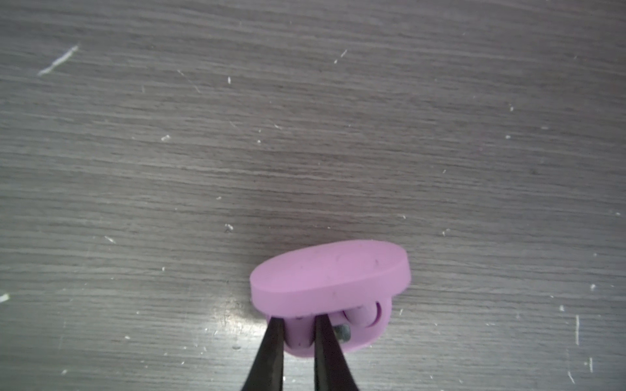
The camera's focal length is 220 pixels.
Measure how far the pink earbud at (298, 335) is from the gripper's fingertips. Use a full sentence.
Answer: From the end effector fingertips to the pink earbud at (298, 335) it is 13 mm.
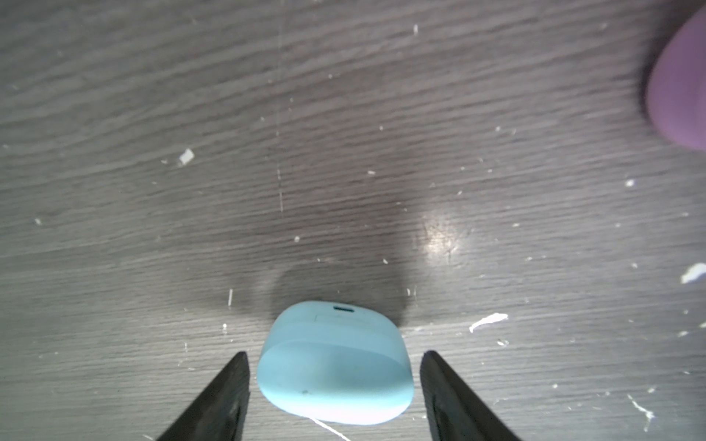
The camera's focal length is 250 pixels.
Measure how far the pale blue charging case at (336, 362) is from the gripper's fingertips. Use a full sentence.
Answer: From the end effector fingertips to the pale blue charging case at (336, 362) it is 10 mm.
